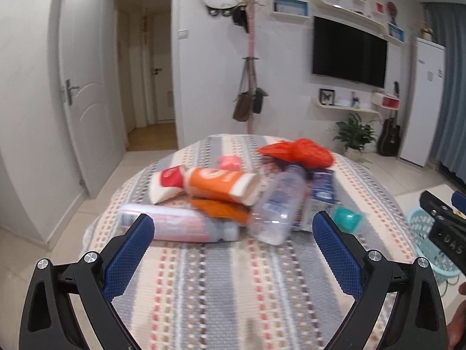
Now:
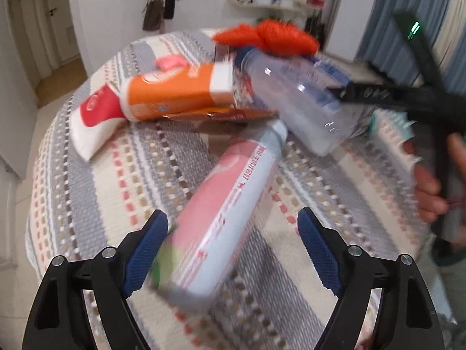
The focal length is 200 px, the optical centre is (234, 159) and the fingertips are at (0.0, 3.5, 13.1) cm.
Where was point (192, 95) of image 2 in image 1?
[220, 192]
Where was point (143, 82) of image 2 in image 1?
[199, 175]
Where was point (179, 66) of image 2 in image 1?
[229, 168]
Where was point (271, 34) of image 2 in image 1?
[297, 152]
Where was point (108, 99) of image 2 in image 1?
[178, 175]
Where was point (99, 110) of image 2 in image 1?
[171, 179]
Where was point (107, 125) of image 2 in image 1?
[172, 190]
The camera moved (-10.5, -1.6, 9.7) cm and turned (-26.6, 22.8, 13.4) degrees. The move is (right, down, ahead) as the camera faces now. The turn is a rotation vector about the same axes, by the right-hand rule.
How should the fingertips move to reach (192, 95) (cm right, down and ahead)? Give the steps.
In image 1: (220, 192)
Lens distortion: small
Without the rotation = (220, 192) rotated by (26.6, -22.8, -13.4) degrees = (128, 108)
Parallax in x = 128 - 192 = -64 px
Pixels from centre = 128 - 234 = -106 px
Depth = (focal length * move right - pixels from centre * move ahead) / parallax = (200 * (-10.5) - (-106) * 9.7) / (-64) = (-2100 - (-1028.2)) / (-64) = -1071.8 / (-64) = 16.7 cm
Right of the camera ~ -3.7 cm
Down from the camera ~ -5.7 cm
From the fingertips = (right, down, depth) - fingertips = (-3.7, -5.7, 16.7) - (0.0, 3.5, 13.1) = (-3.7, -9.2, 3.6) cm
Between the fingers? no
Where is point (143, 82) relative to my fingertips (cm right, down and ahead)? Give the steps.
In image 1: (199, 175)
Lens distortion: too large to triangulate
Estimated depth ~ 18.0 cm
Right of the camera ~ -9.3 cm
Down from the camera ~ -8.0 cm
From the fingertips = (right, down, depth) - fingertips = (-9.3, -8.0, 18.0) - (0.0, 3.5, 13.1) = (-9.3, -11.5, 4.9) cm
Between the fingers? no
